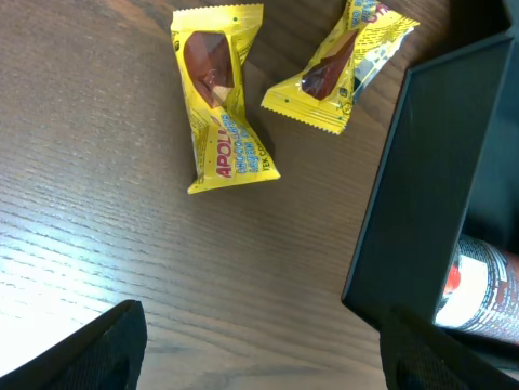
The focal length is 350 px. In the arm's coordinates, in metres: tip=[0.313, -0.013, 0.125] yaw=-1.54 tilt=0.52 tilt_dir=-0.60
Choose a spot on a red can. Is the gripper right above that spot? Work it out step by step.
Red can: at (497, 304)
Spot straight below the gripper: (192, 238)
Error right in the image ≈ 0.174 m
Error up in the image ≈ -0.036 m
Image right, in the arm's axes = (cos(yaw), sin(yaw)) = (cos(-1.54), sin(-1.54)) = (0.031, -1.000)
Image up, in the arm's axes = (-sin(yaw), cos(yaw)) = (1.000, 0.031)
Move = error right × image right + error up × image up = 0.174 × (0.031, -1.000) + (-0.036) × (1.000, 0.031) = (-0.031, -0.175) m
Goal = tip + move = (0.313, -0.013) + (-0.031, -0.175) = (0.282, -0.188) m
Distance to move = √((-0.031)² + (-0.175)²) = 0.178 m
Lined up (within 0.02 m)? 0.178 ≥ 0.02, so no
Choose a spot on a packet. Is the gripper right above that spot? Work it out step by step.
Packet: at (213, 31)
Spot straight below the gripper: (192, 238)
Error right in the image ≈ 0.008 m
Error up in the image ≈ 0.120 m
Image right, in the arm's axes = (cos(yaw), sin(yaw)) = (cos(-1.54), sin(-1.54)) = (0.031, -1.000)
Image up, in the arm's axes = (-sin(yaw), cos(yaw)) = (1.000, 0.031)
Move = error right × image right + error up × image up = 0.008 × (0.031, -1.000) + 0.120 × (1.000, 0.031) = (0.120, -0.004) m
Goal = tip + move = (0.313, -0.013) + (0.120, -0.004) = (0.433, -0.017) m
Distance to move = √(0.120² + (-0.004)²) = 0.120 m
Lined up (within 0.02 m)? 0.120 ≥ 0.02, so no
